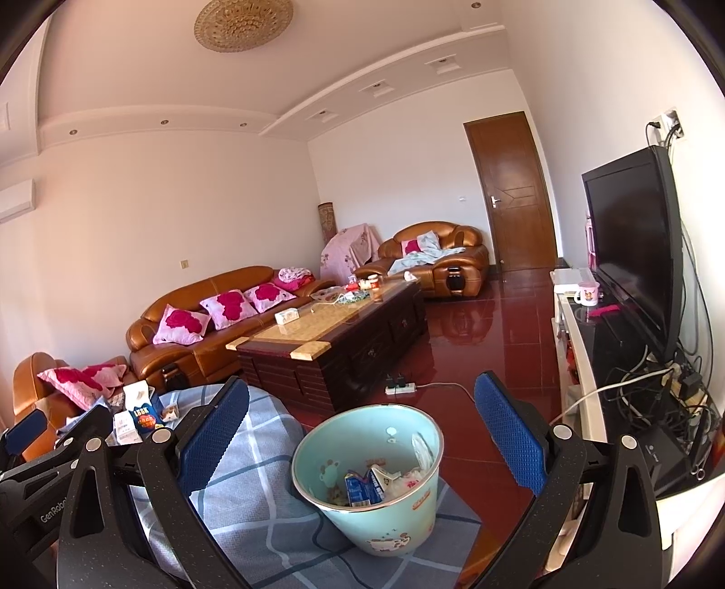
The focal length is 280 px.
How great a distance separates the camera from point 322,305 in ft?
6.621

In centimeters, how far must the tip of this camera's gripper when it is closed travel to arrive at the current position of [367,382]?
145.2

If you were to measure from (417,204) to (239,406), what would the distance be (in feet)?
13.236

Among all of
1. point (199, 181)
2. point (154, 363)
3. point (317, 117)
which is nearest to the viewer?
point (154, 363)

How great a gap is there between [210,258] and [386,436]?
125.53 inches

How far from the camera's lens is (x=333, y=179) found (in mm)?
4420

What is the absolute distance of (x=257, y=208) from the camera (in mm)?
3599

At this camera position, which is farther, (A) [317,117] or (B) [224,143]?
(A) [317,117]

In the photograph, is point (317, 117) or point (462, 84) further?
point (317, 117)

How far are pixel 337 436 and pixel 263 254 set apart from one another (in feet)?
11.451

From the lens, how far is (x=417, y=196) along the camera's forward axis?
3765mm

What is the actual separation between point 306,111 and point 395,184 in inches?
67.25

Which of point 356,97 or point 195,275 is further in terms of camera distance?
point 356,97

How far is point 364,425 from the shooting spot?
45.6cm

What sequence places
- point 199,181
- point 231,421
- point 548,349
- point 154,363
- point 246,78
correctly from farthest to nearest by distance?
point 199,181
point 246,78
point 154,363
point 548,349
point 231,421

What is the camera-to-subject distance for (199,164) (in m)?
2.874

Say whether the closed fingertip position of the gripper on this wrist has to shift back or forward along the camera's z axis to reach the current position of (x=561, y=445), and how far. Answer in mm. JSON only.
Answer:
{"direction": "back", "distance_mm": 65}

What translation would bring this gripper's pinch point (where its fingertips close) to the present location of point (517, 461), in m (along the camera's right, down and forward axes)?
(0.057, 0.024, -0.052)

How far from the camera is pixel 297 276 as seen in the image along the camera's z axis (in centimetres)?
312.7

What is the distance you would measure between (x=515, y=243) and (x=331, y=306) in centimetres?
277.7

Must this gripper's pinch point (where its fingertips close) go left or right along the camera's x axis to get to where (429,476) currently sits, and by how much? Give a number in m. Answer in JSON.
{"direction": "right", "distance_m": 0.083}

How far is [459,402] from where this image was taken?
1254 mm

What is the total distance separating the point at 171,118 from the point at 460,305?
153.47 inches

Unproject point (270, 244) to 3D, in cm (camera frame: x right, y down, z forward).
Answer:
(-122.9, -73.7, 371.3)

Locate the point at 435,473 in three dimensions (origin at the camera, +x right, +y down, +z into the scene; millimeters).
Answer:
(95, 217, 287)

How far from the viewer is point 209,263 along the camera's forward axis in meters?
2.955

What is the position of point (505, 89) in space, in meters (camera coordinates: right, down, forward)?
(2.018, -2.854, 2.640)
